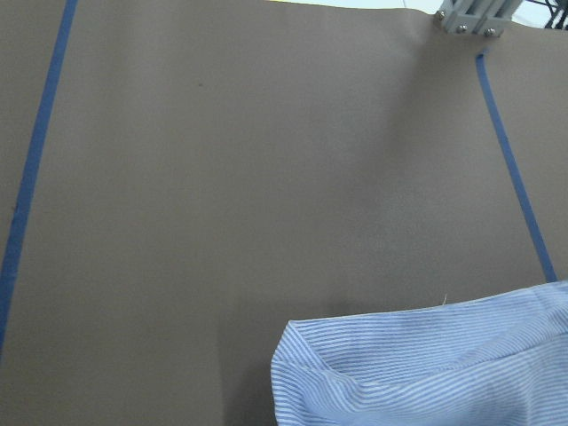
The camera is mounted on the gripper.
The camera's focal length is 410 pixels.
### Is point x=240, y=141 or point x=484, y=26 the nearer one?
point x=240, y=141

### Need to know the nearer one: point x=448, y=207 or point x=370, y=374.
point x=370, y=374

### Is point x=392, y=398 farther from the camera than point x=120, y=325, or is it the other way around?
point x=120, y=325

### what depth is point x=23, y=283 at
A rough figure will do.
approximately 268mm

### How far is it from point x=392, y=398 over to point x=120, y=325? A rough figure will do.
approximately 173mm

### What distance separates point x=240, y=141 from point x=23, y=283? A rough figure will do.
approximately 185mm

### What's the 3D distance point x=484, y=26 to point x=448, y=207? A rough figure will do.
approximately 218mm

